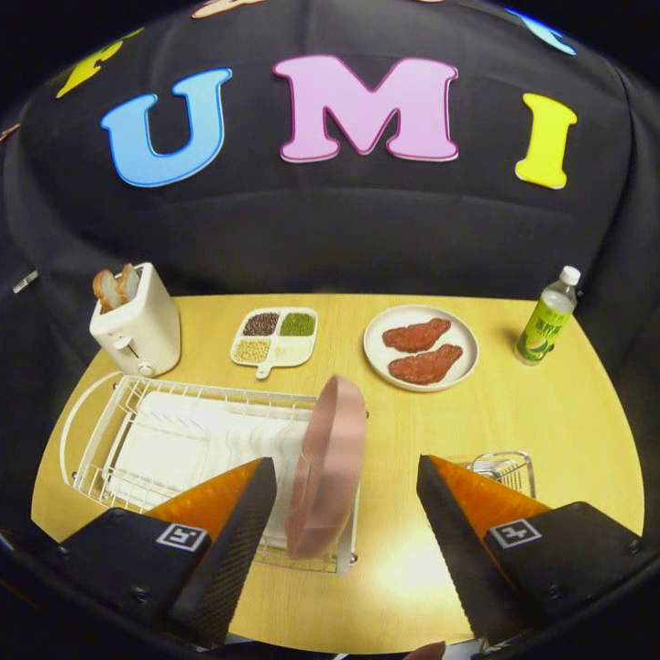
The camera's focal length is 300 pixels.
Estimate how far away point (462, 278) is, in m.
0.727
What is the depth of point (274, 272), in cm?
70.1
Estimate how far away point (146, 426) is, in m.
0.405
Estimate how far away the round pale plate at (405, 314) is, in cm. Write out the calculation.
True size ≈ 20.7 cm
Edges: (364, 347), (478, 347)
Size in the image = 478 − 364 = 114 px
Distance = focal length × true size / size in the image = 300 × 20.7 / 114 = 54.5 cm
